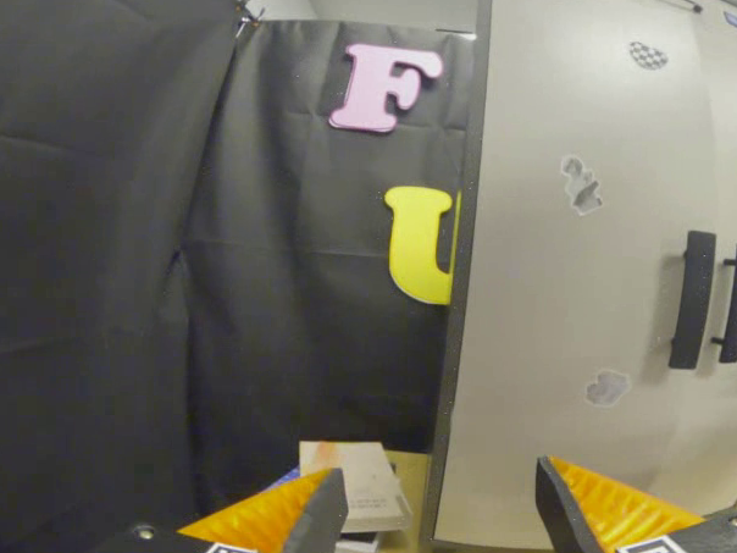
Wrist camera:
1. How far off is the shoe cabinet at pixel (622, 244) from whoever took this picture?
It's 353 mm away.
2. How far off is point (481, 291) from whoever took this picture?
It's 407 mm away.
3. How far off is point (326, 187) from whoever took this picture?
It's 1036 mm away.
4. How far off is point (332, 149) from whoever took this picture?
It's 1038 mm away.
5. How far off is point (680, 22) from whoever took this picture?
It's 292 mm away.
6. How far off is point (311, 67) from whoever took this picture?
It's 1042 mm away.
